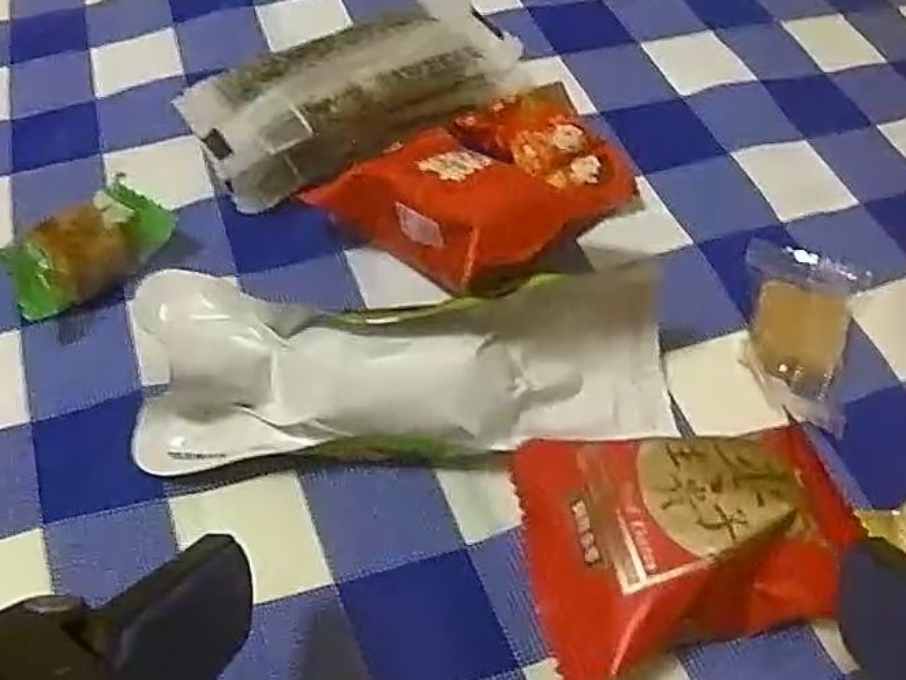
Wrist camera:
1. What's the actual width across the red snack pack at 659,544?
3.9 cm
